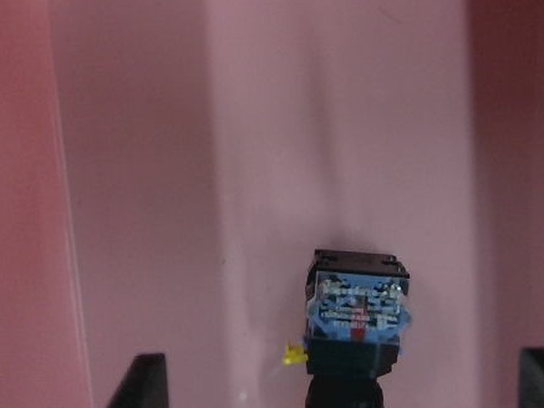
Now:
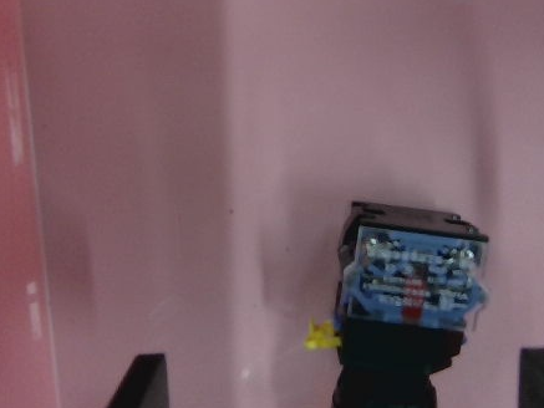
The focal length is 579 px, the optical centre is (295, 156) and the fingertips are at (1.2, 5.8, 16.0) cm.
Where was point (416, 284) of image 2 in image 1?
[359, 311]
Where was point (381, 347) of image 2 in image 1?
[337, 360]
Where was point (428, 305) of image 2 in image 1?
[369, 326]
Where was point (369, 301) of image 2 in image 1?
[326, 326]
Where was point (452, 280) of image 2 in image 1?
[385, 307]
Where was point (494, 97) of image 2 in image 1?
[416, 167]
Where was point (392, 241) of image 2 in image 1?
[341, 281]
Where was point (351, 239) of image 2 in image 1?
[312, 280]
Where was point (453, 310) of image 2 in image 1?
[388, 329]
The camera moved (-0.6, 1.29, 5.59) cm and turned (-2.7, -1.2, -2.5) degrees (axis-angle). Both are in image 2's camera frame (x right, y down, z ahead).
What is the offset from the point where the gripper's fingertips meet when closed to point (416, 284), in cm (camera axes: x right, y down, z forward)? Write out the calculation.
Same point in image 1: (359, 311)
Lens distortion: small
Corrected for the turn = (359, 311) rotated by (2.7, 1.2, 2.5) degrees = (364, 285)
Parallax in x = 364 − 416 = -52 px
Pixels from centre = 364 − 295 = 69 px
Depth = (focal length × move right − pixels from centre × move ahead) ÷ parallax = (579 × (-0.6) − 69 × 5.59) ÷ (-52) = (-347.4 − 385.71) ÷ (-52) = -733.11 ÷ (-52) = 14.1 cm
Right of the camera = (x − centre x) × depth ÷ focal length = (416 − 295) × 14.1 ÷ 579 = 2.9 cm
Down from the camera = (y − centre y) × depth ÷ focal length = (284 − 156) × 14.1 ÷ 579 = 3.1 cm
From the fingertips = (right, down, depth) − fingertips = (2.9, 3.1, 14.1) − (1.2, 5.8, 16.0) = (1.7, -2.7, -1.9) cm
Would the fingertips close on that exact spot? no
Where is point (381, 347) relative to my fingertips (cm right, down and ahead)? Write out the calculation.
Same point in image 1: (337, 360)
Lens distortion: small
Corrected for the turn = (337, 360) rotated by (2.7, 1.2, 2.5) degrees = (340, 332)
Parallax in x = 340 − 381 = -41 px
Pixels from centre = 340 − 295 = 45 px
Depth = (focal length × move right − pixels from centre × move ahead) ÷ parallax = (579 × (-0.6) − 45 × 5.59) ÷ (-41) = (-347.4 − 251.55) ÷ (-41) = -598.95 ÷ (-41) = 14.6 cm
Right of the camera = (x − centre x) × depth ÷ focal length = (381 − 295) × 14.6 ÷ 579 = 2.2 cm
Down from the camera = (y − centre y) × depth ÷ focal length = (347 − 156) × 14.6 ÷ 579 = 4.8 cm
From the fingertips = (right, down, depth) − fingertips = (2.2, 4.8, 14.6) − (1.2, 5.8, 16.0) = (1.0, -1.0, -1.4) cm
Would the fingertips close on that exact spot? maybe
